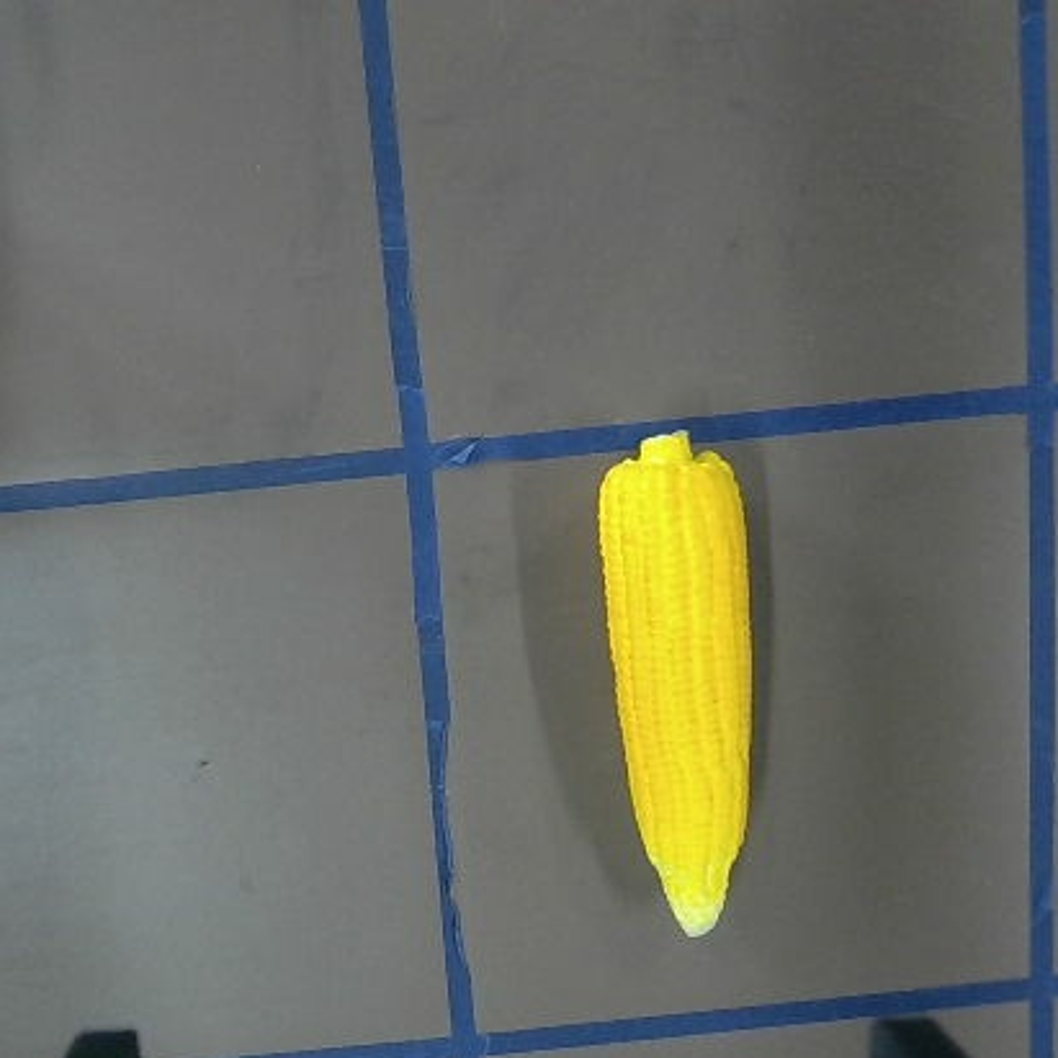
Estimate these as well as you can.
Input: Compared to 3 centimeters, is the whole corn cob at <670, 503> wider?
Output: yes
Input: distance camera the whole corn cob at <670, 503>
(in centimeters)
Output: around 41.0 centimeters
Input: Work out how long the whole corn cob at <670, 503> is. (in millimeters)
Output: around 188 millimeters
